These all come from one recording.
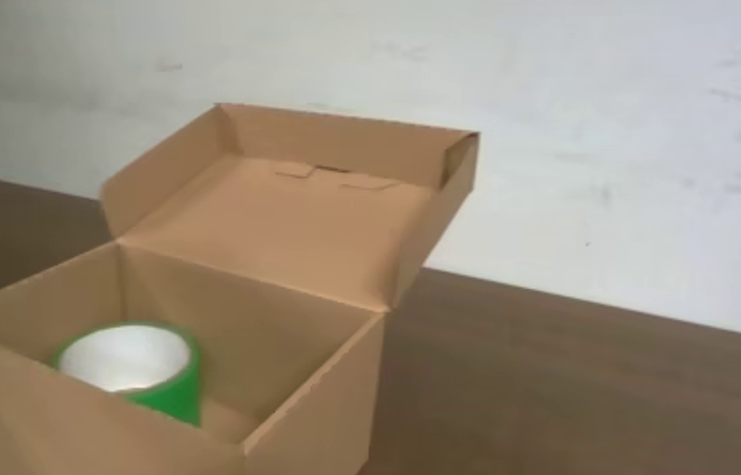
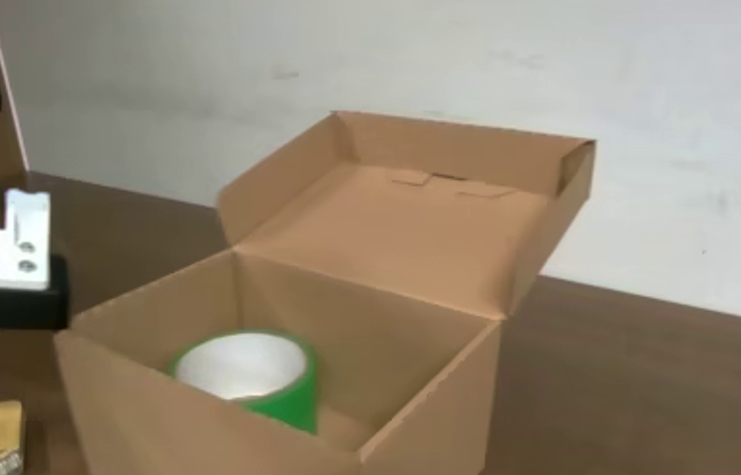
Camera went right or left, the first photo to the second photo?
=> Left.
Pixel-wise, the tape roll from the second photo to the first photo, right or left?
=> Left.
